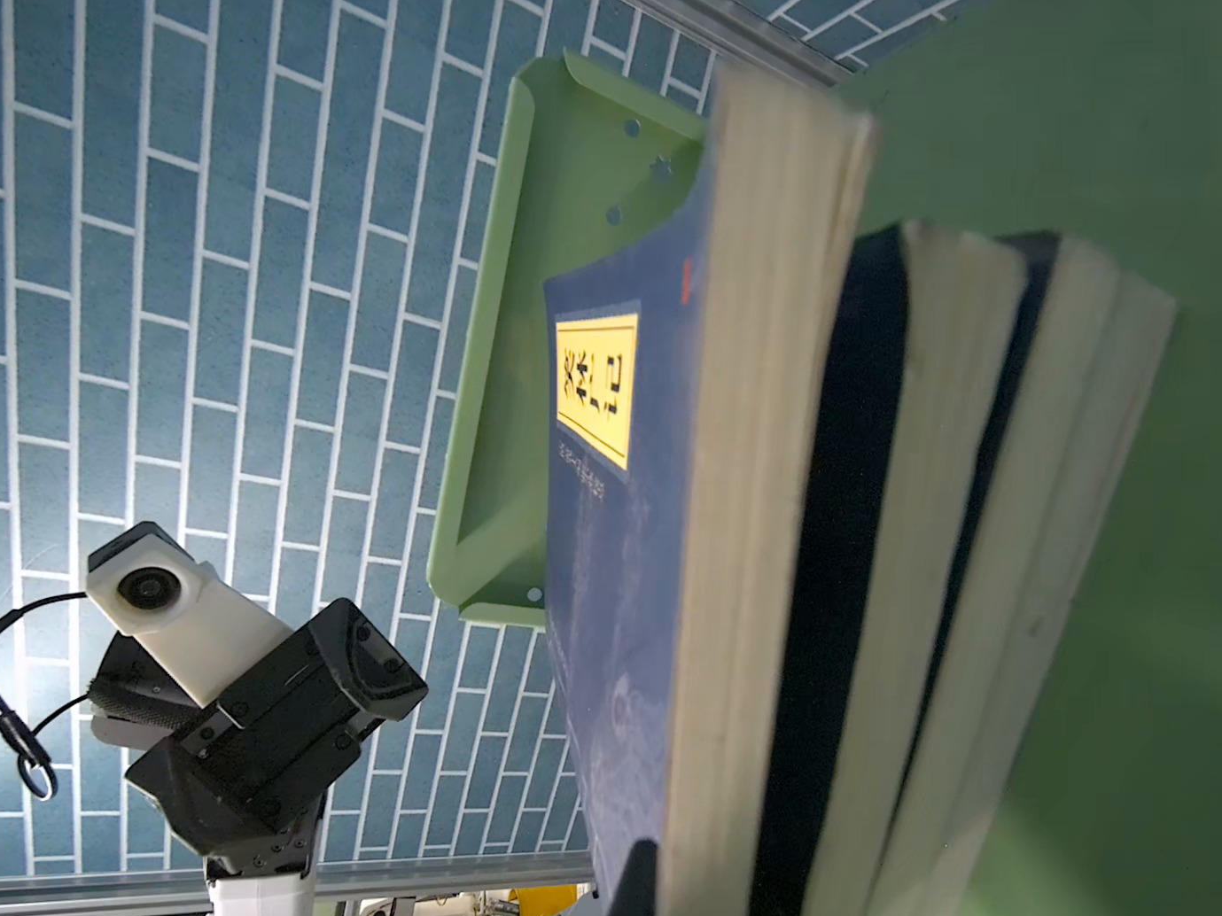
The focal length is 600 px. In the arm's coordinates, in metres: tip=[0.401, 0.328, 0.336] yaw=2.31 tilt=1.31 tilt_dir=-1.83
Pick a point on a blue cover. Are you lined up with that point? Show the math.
Blue cover: at (614, 511)
Spot straight below the gripper: (913, 867)
Gap right in the image ~ -0.022 m
Gap up in the image ~ 0.069 m
Image right, in the arm's axes = (cos(yaw), sin(yaw)) = (cos(2.31), sin(2.31)) = (-0.674, 0.739)
Image up, in the arm's axes = (-sin(yaw), cos(yaw)) = (-0.739, -0.674)
Move = gap right * image right + gap up * image up = -0.022 * (-0.674, 0.739) + 0.069 * (-0.739, -0.674) = (-0.036, -0.063) m
Target = tip + move = (0.401, 0.328) + (-0.036, -0.063) = (0.365, 0.265) m
Distance to move = sqrt((-0.036)**2 + (-0.063)**2) = 0.073 m
Lined up (within 0.02 m)? 0.073 >= 0.02, so no
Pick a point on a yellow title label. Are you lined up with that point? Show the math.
Yellow title label: at (596, 345)
Spot straight below the gripper: (913, 867)
Gap right in the image ~ -0.020 m
Gap up in the image ~ 0.113 m
Image right, in the arm's axes = (cos(yaw), sin(yaw)) = (cos(2.31), sin(2.31)) = (-0.674, 0.739)
Image up, in the arm's axes = (-sin(yaw), cos(yaw)) = (-0.739, -0.674)
Move = gap right * image right + gap up * image up = -0.020 * (-0.674, 0.739) + 0.113 * (-0.739, -0.674) = (-0.070, -0.091) m
Target = tip + move = (0.401, 0.328) + (-0.070, -0.091) = (0.331, 0.237) m
Distance to move = sqrt((-0.070)**2 + (-0.091)**2) = 0.115 m
Lined up (within 0.02 m)? 0.115 >= 0.02, so no
